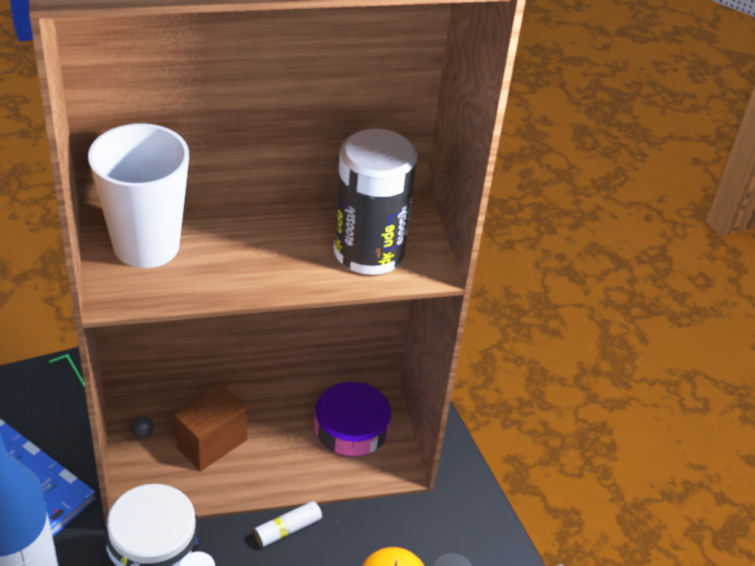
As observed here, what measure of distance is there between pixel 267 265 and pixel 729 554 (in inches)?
53.43

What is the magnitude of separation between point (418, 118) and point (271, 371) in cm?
37.1

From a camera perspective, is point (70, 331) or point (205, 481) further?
point (70, 331)

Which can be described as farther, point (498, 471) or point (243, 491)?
point (498, 471)

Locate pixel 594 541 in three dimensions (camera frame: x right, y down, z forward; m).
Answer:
(0.384, 0.459, 2.117)

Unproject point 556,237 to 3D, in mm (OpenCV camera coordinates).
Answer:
(402, -103, 2685)

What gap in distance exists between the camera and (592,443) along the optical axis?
227.4 cm

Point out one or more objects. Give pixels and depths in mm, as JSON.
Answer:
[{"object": "battery", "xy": [287, 524], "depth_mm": 1236}, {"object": "ball", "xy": [142, 426], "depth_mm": 1300}]

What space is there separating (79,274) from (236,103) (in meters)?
0.207

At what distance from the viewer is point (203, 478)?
50.59 inches

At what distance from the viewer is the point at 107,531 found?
113.9 cm

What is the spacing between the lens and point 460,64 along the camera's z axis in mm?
1037

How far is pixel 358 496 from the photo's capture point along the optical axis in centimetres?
128.4

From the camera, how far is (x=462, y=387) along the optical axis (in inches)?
92.50

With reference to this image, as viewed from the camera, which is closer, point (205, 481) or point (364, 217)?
point (364, 217)

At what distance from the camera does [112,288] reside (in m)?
1.051

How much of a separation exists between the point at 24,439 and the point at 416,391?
430 millimetres

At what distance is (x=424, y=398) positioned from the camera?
4.214 feet
